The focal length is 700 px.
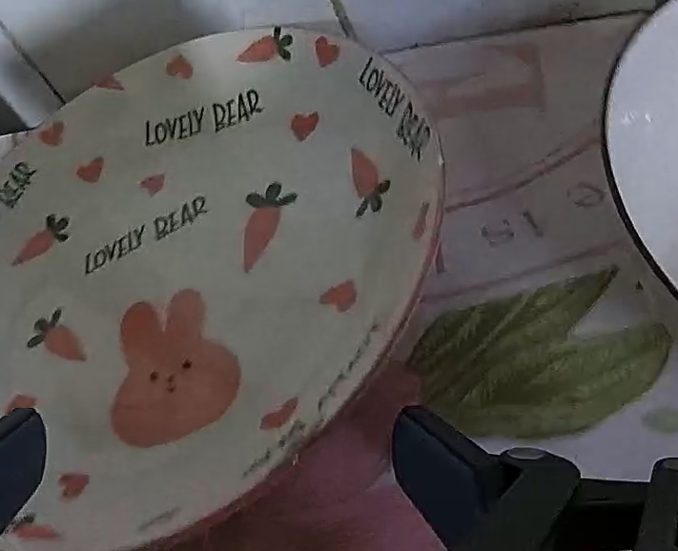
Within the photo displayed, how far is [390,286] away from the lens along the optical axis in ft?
0.582

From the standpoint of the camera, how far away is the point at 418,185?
18.9 centimetres

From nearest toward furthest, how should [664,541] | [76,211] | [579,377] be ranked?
1. [664,541]
2. [579,377]
3. [76,211]

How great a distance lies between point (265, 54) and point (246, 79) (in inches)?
0.50

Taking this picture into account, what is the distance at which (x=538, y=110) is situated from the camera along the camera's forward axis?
0.745 ft

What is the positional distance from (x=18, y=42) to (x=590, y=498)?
312 millimetres

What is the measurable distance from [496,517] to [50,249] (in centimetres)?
23.0

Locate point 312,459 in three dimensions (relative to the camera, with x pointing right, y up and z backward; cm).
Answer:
(-0.6, -4.8, -18.3)

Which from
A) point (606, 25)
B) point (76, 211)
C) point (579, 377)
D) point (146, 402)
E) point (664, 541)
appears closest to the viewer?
point (664, 541)

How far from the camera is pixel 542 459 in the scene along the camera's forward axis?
0.097 meters

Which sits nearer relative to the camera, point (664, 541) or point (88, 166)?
point (664, 541)

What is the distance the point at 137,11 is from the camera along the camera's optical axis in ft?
0.920

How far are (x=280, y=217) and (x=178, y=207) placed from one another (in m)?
0.045

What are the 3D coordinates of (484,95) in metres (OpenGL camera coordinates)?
(0.052, 0.062, -0.240)

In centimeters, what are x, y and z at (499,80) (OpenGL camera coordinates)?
(5.8, 6.8, -24.2)

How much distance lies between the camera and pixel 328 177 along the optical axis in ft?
0.753

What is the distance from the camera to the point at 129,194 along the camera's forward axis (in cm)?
26.8

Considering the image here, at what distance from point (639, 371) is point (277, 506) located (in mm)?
99

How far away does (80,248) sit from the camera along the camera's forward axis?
0.856ft

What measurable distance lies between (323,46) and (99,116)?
102 millimetres

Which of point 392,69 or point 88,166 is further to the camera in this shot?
point 88,166

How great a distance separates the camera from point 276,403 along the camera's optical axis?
0.612ft

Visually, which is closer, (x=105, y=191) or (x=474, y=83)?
(x=474, y=83)
